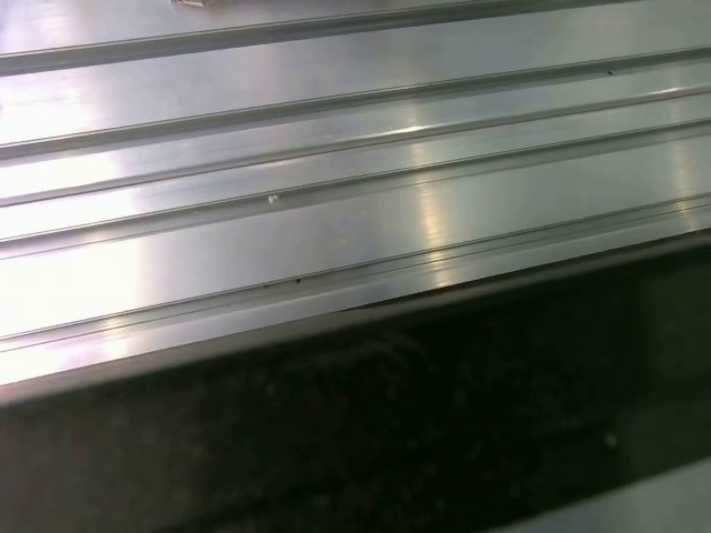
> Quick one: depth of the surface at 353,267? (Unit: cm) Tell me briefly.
Estimated at 21.4 cm.
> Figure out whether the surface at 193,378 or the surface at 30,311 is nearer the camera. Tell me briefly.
Closer: the surface at 193,378
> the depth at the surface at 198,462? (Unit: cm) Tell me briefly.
The camera is 15.2 cm from the surface at 198,462.
